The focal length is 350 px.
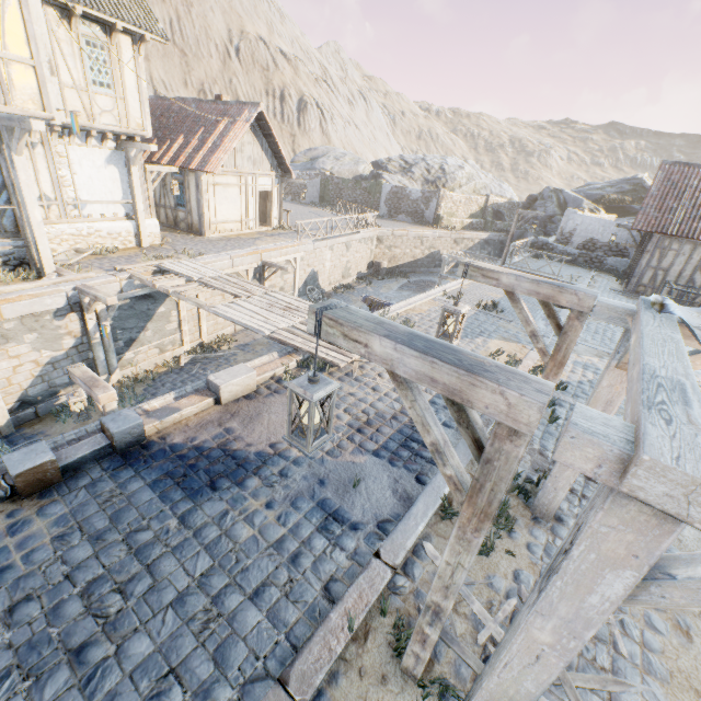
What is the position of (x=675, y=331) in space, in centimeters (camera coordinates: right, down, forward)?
(252, -15, 272)

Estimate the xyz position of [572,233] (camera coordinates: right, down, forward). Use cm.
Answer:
(1496, -787, 2364)

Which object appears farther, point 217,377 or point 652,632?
point 217,377

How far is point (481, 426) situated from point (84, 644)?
379 cm

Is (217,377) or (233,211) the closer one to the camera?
(217,377)

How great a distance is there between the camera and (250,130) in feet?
57.3

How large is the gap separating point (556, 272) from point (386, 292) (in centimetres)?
1018

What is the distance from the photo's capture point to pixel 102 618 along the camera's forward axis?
317cm

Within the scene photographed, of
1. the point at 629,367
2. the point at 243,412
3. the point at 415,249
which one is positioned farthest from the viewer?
the point at 415,249

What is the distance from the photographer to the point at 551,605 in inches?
73.4

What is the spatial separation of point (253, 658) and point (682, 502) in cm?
344

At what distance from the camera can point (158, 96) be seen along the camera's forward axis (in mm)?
19031

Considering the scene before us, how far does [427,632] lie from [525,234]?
35.0 metres

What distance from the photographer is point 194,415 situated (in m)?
5.70

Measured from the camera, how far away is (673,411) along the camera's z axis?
162 centimetres

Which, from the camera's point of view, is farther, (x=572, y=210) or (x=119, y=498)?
(x=572, y=210)

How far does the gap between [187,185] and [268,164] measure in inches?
193

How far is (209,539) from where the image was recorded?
3926 mm

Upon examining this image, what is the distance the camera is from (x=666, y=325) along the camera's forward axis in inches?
111

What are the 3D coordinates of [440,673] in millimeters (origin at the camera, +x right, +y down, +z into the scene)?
(802, 2863, 3111)

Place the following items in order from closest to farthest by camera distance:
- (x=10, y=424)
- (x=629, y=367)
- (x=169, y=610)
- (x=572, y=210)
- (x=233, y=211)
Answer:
(x=629, y=367) → (x=169, y=610) → (x=10, y=424) → (x=233, y=211) → (x=572, y=210)

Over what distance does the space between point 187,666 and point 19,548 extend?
223cm

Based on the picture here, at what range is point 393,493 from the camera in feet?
15.8
